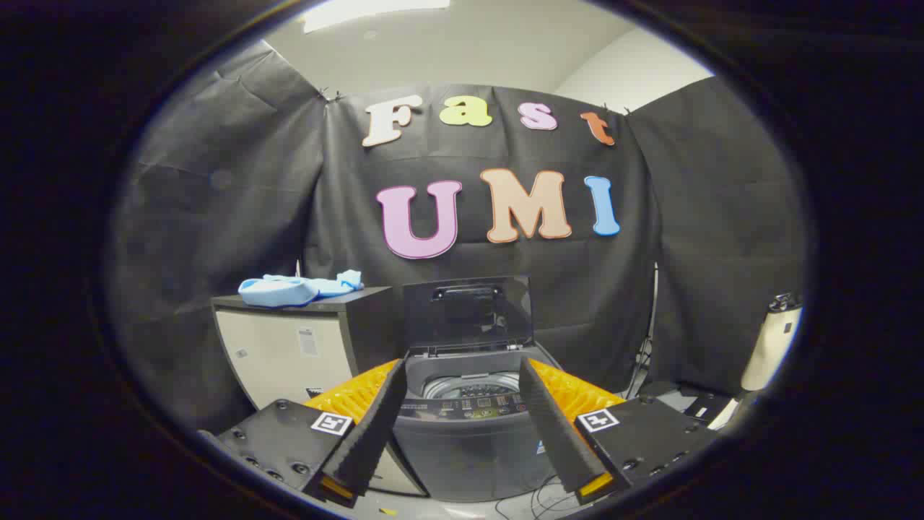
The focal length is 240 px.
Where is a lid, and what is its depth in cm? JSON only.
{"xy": [466, 315], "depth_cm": 59.5}
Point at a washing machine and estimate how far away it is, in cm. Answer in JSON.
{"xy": [457, 409], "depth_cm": 33.2}
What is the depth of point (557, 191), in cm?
79.4
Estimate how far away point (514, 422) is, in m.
0.30
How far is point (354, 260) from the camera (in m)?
0.76
